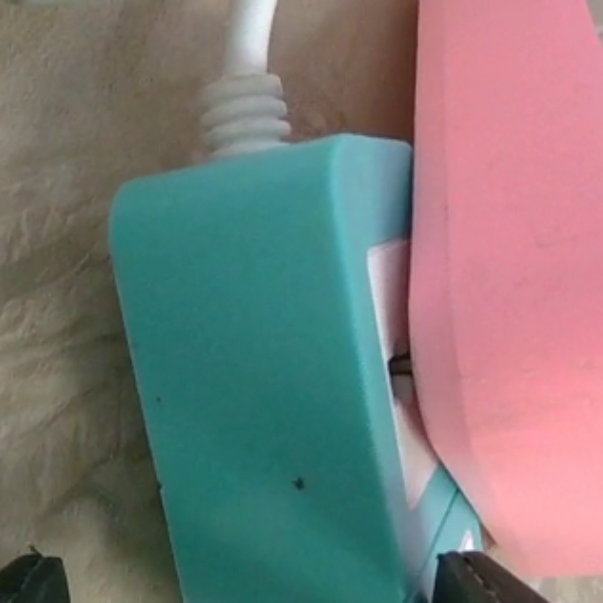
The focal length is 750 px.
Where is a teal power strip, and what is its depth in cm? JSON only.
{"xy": [306, 537], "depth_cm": 8.9}
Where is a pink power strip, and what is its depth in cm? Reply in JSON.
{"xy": [552, 346], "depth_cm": 8.5}
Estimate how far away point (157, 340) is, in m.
0.091
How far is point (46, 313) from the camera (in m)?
0.105
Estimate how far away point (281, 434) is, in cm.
8.8
